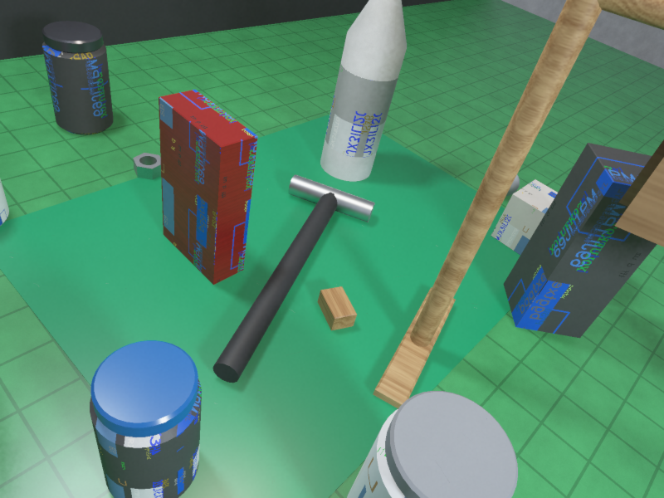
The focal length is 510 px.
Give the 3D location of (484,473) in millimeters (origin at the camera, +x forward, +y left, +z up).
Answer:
(293, -88, -129)

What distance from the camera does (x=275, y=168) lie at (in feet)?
2.327

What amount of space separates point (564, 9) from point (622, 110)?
1005 mm

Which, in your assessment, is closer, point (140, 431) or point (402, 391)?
point (140, 431)

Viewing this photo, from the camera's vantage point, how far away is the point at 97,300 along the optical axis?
487mm

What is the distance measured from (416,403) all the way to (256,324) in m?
0.196

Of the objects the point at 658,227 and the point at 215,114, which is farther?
the point at 215,114

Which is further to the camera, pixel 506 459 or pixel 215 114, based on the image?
pixel 215 114

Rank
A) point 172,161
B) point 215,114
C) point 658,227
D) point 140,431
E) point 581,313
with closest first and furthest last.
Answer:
point 140,431
point 658,227
point 215,114
point 172,161
point 581,313

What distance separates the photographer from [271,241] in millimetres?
597

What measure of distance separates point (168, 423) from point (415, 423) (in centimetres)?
14.6

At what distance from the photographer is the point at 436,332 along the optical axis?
52.4 cm

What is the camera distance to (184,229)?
0.526 m

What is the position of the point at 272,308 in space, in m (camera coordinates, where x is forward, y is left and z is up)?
(0.492, 0.057, -0.057)

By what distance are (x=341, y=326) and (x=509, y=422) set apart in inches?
7.12

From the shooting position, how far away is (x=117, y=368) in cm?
30.9

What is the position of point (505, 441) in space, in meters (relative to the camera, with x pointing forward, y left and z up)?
(0.311, -0.106, -0.118)

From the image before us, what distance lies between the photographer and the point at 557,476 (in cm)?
44.4

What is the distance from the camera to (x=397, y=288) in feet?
1.898

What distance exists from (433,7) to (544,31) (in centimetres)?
34.2

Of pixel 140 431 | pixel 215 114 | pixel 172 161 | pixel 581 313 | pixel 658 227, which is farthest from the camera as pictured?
pixel 581 313

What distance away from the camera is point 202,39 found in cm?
99.4
